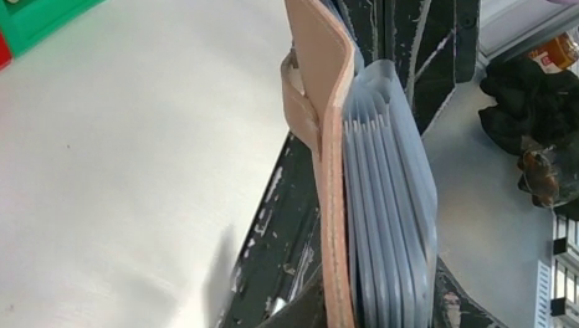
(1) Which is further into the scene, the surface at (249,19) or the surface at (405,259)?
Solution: surface at (249,19)
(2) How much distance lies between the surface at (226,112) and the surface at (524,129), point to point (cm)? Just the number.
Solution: 51.4
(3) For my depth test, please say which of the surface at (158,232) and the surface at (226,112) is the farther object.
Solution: surface at (226,112)
